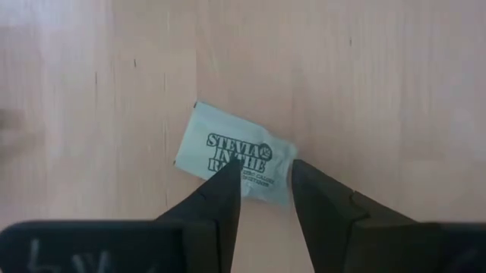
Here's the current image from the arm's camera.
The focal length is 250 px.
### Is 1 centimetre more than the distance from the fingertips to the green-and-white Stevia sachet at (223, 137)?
No

